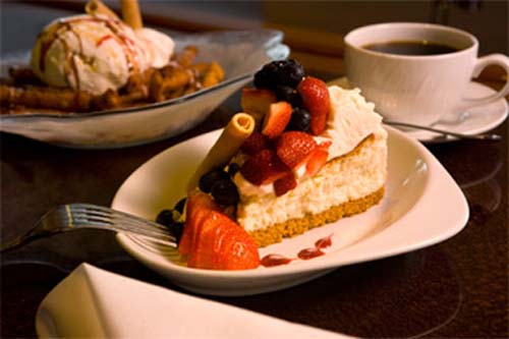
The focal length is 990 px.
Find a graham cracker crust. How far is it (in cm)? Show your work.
Pixel: (315, 220)
Edges: (255, 240), (383, 195)
Span in pixels = √((383 − 255)² + (240 − 195)²) = 136 px
Real span ≈ 8.4 cm
Depth = focal length × real span / span in pixels = 990 × 8.4 / 136 = 61.1 cm
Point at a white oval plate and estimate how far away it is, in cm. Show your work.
Pixel: (353, 237)
Edges: (118, 234), (466, 210)
Span in pixels = √((466 − 118)² + (234 − 210)²) = 349 px
Real span ≈ 20.9 cm
Depth = focal length × real span / span in pixels = 990 × 20.9 / 349 = 59.3 cm
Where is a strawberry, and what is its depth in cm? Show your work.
Pixel: (223, 245)
Edges: (196, 238), (259, 256)
Span in pixels = √((259 − 196)² + (256 − 238)²) = 66 px
Real span ≈ 3.6 cm
Depth = focal length × real span / span in pixels = 990 × 3.6 / 66 = 54.0 cm
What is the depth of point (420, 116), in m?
0.742
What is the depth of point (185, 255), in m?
0.573
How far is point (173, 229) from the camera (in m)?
0.592
